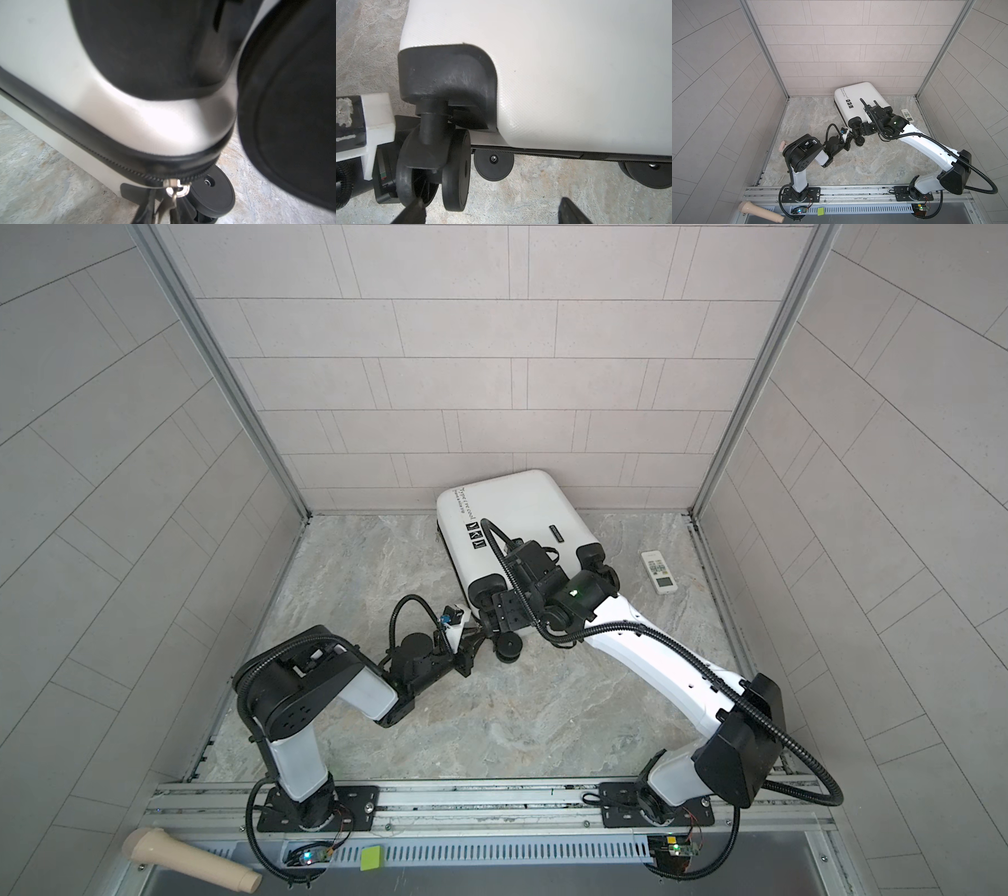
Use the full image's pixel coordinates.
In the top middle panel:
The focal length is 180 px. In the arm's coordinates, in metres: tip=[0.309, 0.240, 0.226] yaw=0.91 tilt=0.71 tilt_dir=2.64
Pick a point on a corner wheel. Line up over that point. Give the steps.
Corner wheel: at (432, 168)
Going straight down, the gripper lands at: (502, 167)
Gap right in the image ≈ -0.034 m
Gap up in the image ≈ 0.018 m
Image right, in the arm's axes = (cos(yaw), sin(yaw)) = (cos(0.91), sin(0.91)) = (0.614, 0.790)
Image up, in the arm's axes = (-sin(yaw), cos(yaw)) = (-0.790, 0.614)
Move = gap right · image right + gap up · image up = -0.034 · (0.614, 0.790) + 0.018 · (-0.790, 0.614) = (-0.035, -0.016) m
Goal = tip + move = (0.309, 0.240) + (-0.035, -0.016) = (0.274, 0.224) m
Distance to move = √((-0.035)² + (-0.016)²) = 0.038 m
Lined up before the move (within 0.02 m)? 0.038 ≥ 0.02, so no
